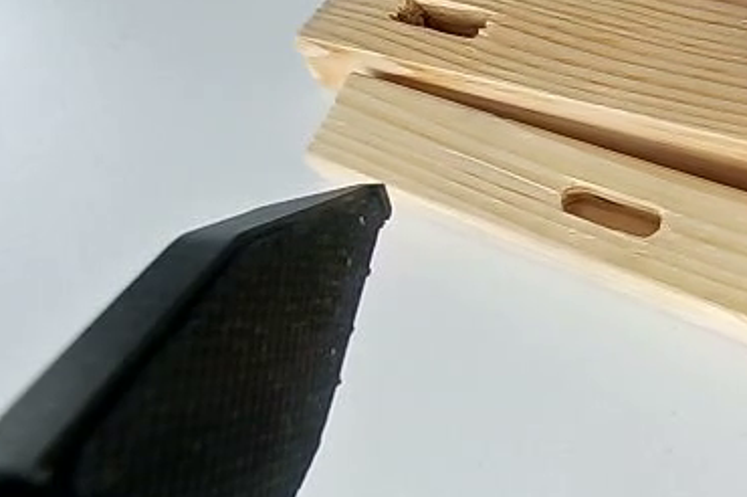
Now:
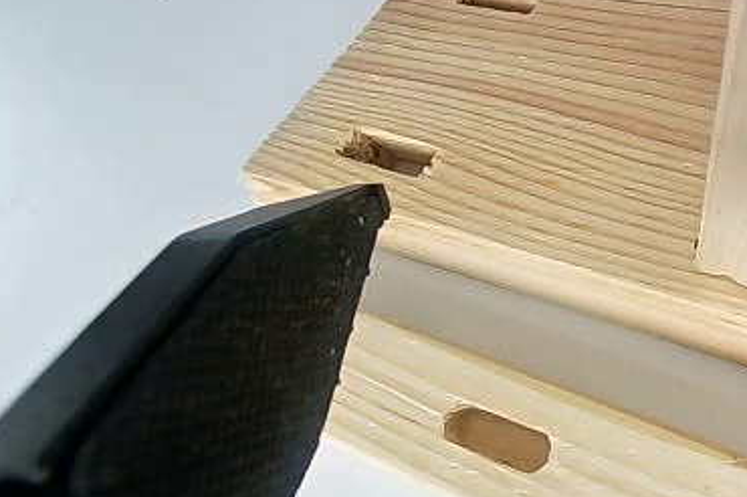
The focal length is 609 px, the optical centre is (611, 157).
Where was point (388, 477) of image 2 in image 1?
[509, 249]
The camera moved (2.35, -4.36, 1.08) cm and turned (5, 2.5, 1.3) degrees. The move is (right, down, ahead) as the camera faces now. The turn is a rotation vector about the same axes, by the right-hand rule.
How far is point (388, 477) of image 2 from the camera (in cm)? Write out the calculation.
Match in image 1: (509, 249)
Lens distortion: small
Without the rotation = (509, 249) rotated by (-5, -2.5, -1.3) degrees = (482, 308)
Disparity in y = 308 - 477 = -169 px
Pixels from centre = 308 - 157 = 151 px
Depth = (focal length * move down - pixels from centre * move ahead) / disparity = (609 * (-4.36) - 151 * 1.08) / (-169) = (-2655.24 - 163.08) / (-169) = -2818.32 / (-169) = 16.7 cm
